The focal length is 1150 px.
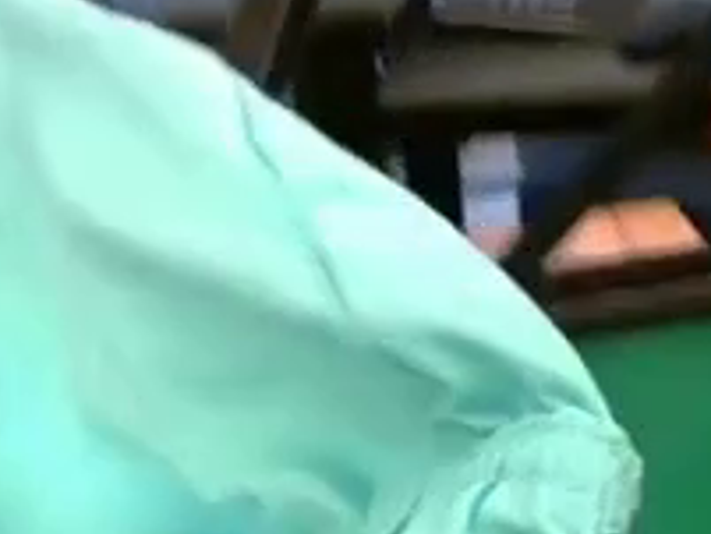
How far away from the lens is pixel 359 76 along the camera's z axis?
42.72 inches

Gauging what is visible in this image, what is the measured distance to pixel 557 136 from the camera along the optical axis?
1.09m

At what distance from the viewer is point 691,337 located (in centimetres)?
74.4

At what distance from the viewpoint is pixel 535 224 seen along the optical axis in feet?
2.48

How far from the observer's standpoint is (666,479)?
2.070 ft

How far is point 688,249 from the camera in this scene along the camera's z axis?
0.80 meters

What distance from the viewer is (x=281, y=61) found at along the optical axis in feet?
2.50

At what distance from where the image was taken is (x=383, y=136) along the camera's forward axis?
1106 mm

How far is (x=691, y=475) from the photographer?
0.63 m
